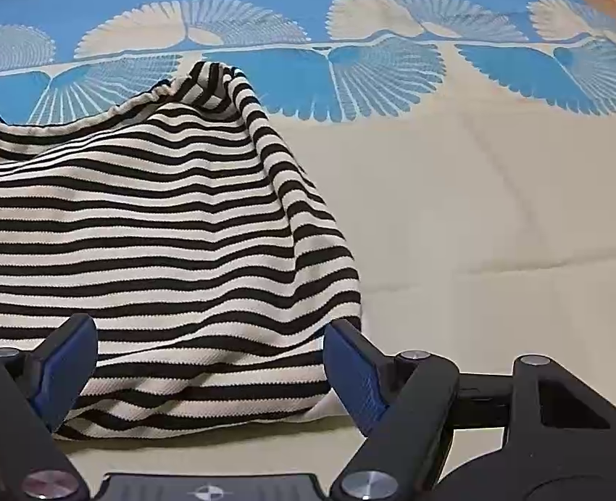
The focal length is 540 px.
what is distance of the surface at (223, 93) to the camera
Reply in plain English. About 0.391 metres.
Camera distance of the surface at (132, 188)? Reply in plain English. The camera is 0.345 metres from the surface at (132, 188).
Find which of the surface at (48, 92) and the surface at (596, 236) lies farther from the camera. Reply in plain English. The surface at (48, 92) is the more distant one.
Compute the depth of the surface at (296, 367) in camera coordinates. Reply in plain English. Estimated at 0.274 metres.
So how far away from us is the surface at (306, 292) in this picture? Reply in plain English. Maybe 0.297 metres.
